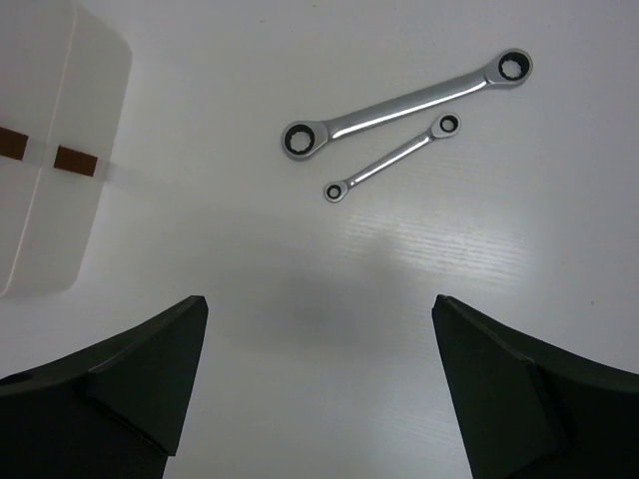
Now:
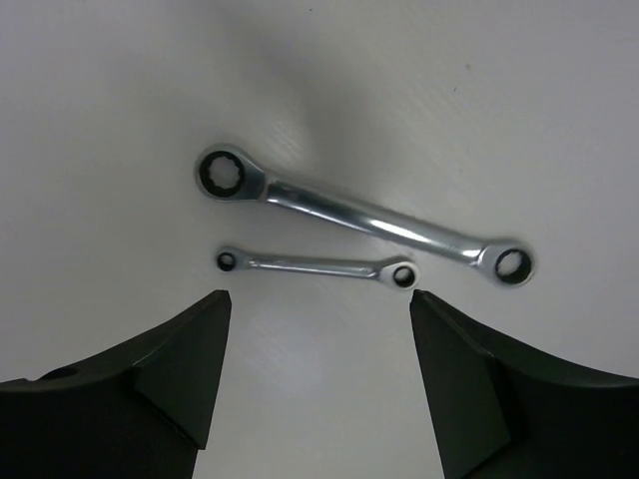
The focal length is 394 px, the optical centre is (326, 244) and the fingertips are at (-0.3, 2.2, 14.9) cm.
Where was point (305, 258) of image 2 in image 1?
[382, 158]
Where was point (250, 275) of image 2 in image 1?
[354, 192]
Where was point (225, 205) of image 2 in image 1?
[312, 158]
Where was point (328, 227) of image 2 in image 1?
[381, 128]
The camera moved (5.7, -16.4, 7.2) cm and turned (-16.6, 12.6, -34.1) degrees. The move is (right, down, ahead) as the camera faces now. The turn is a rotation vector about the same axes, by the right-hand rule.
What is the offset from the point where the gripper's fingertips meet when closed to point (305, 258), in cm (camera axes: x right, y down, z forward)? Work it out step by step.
In image 1: (382, 158)
Lens distortion: small
With the camera's turn undone = (382, 158) rotated by (16.6, -12.6, 34.1) degrees = (377, 63)
Shift in y = 63 - 258 = -195 px
Pixels from centre = 63 - 244 = -181 px
Depth = (focal length × move down - pixels from centre × move ahead) / shift = (394 × (-16.4) - (-181) × 7.2) / (-195) = (-6461.6 - (-1303.2)) / (-195) = -5158.4 / (-195) = 26.5 cm
Right of the camera = (x - centre x) × depth / focal length = (305 - 326) × 26.5 / 394 = -1.4 cm
Down from the camera = (y - centre y) × depth / focal length = (258 - 244) × 26.5 / 394 = 0.9 cm
Offset = (right, down, depth) - fingertips = (-1.4, 0.9, 26.5) - (-0.3, 2.2, 14.9) = (-1.1, -1.3, 11.6) cm
Between the fingers? no
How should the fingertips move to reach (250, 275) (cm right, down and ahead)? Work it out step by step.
In image 1: (354, 192)
Lens distortion: small
With the camera's turn undone = (354, 192) rotated by (16.6, -12.6, 34.1) degrees = (332, 76)
Shift in y = 76 - 275 = -199 px
Pixels from centre = 76 - 244 = -168 px
Depth = (focal length × move down - pixels from centre × move ahead) / shift = (394 × (-16.4) - (-168) × 7.2) / (-199) = (-6461.6 - (-1209.6)) / (-199) = -5252 / (-199) = 26.4 cm
Right of the camera = (x - centre x) × depth / focal length = (250 - 326) × 26.4 / 394 = -5.1 cm
Down from the camera = (y - centre y) × depth / focal length = (275 - 244) × 26.4 / 394 = 2.1 cm
Offset = (right, down, depth) - fingertips = (-5.1, 2.1, 26.4) - (-0.3, 2.2, 14.9) = (-4.8, -0.1, 11.5) cm
Between the fingers? no
